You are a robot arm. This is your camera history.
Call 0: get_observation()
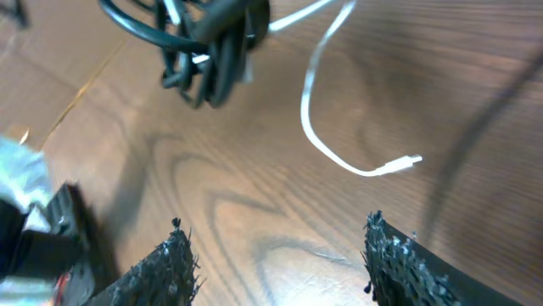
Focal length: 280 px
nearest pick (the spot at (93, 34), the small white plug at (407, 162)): the small white plug at (407, 162)
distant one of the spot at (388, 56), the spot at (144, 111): the spot at (144, 111)
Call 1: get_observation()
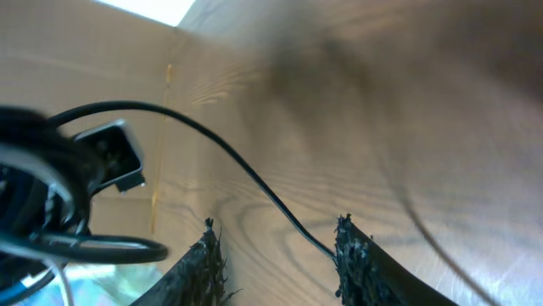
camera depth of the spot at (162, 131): 91.8 cm
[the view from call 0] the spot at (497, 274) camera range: 16.9 cm
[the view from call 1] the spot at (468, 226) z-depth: 17.7 cm
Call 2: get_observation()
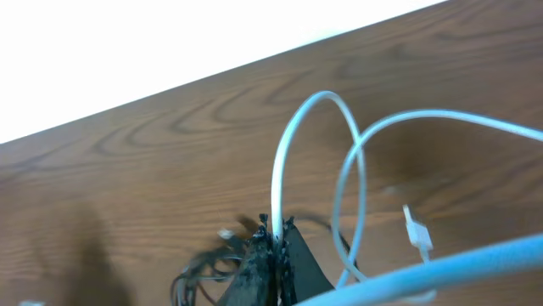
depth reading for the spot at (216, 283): 39.3 cm
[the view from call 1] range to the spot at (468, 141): 18.2 cm
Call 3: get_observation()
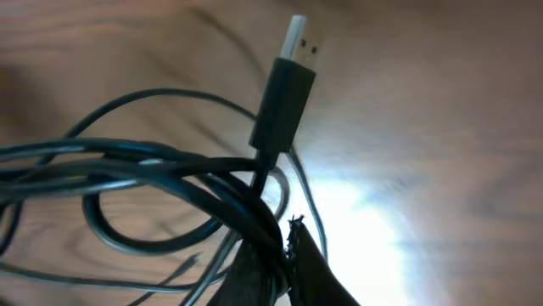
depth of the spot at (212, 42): 24.2 cm
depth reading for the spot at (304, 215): 25.6 cm
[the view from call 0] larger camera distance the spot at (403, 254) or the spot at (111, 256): the spot at (111, 256)
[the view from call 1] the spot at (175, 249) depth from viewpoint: 68.7 cm
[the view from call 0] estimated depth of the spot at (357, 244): 22.0 cm
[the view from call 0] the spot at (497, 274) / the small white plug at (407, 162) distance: 9.4 cm
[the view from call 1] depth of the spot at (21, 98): 73.5 cm
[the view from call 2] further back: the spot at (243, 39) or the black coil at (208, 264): the spot at (243, 39)
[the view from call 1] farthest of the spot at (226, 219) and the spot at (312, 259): the spot at (226, 219)
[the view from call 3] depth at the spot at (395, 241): 24.0 cm
